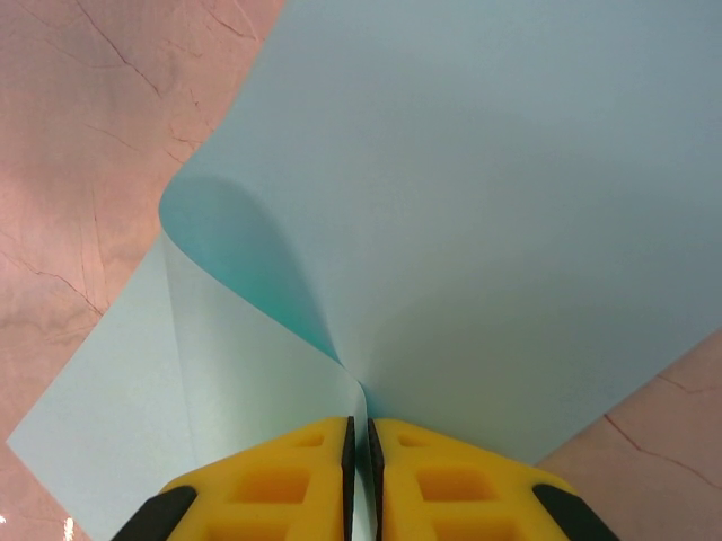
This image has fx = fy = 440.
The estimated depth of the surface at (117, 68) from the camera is 11.5cm.
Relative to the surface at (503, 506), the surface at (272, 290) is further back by 4.4cm.
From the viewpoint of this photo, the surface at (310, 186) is 9.3cm away.
